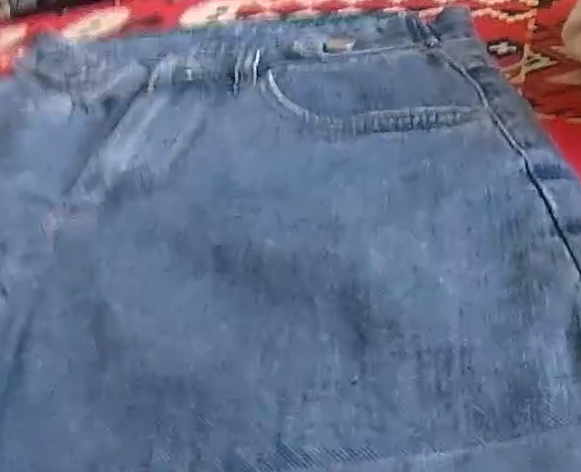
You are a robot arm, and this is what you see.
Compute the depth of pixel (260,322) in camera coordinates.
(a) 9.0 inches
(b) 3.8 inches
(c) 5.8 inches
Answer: a
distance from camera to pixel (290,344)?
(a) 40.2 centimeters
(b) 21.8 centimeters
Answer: b
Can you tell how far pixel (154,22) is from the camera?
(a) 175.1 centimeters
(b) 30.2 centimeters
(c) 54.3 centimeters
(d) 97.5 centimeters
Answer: c
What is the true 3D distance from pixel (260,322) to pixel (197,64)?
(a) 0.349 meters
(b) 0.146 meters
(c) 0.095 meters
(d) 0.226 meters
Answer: d
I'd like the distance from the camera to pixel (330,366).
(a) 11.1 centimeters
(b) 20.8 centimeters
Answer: b
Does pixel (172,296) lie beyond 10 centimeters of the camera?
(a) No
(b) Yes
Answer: b
